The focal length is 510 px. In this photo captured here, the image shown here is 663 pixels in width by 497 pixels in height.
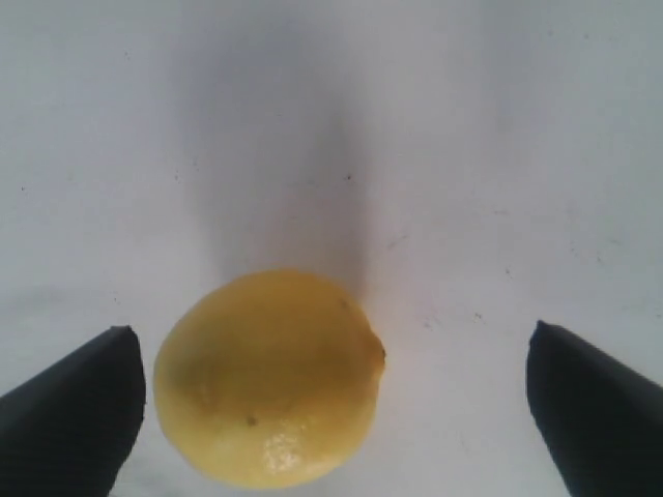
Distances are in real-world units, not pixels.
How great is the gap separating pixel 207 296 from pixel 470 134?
93 mm

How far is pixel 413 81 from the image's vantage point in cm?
16.2

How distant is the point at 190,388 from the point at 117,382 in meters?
0.024

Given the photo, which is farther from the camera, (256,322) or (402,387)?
(402,387)

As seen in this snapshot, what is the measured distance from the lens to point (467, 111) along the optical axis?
0.157 metres

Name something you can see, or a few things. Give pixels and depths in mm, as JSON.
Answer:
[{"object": "lemon", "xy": [267, 378], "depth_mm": 121}, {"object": "bench", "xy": [466, 155], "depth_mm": 158}]

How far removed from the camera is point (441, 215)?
0.526 feet

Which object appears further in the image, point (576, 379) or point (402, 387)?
point (402, 387)

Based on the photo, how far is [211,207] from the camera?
0.604 ft

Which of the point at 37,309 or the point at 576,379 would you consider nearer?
the point at 576,379

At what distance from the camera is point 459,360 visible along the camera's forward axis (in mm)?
161

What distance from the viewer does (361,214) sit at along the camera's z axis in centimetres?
16.8

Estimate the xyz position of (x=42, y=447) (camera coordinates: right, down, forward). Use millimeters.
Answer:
(-45, 35, 82)

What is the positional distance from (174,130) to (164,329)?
2.92 inches

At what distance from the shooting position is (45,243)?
208 mm

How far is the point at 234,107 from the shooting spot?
18.0cm

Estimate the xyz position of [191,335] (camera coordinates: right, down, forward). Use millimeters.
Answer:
(-36, 29, 133)

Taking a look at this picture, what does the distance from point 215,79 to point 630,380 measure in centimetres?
15.3
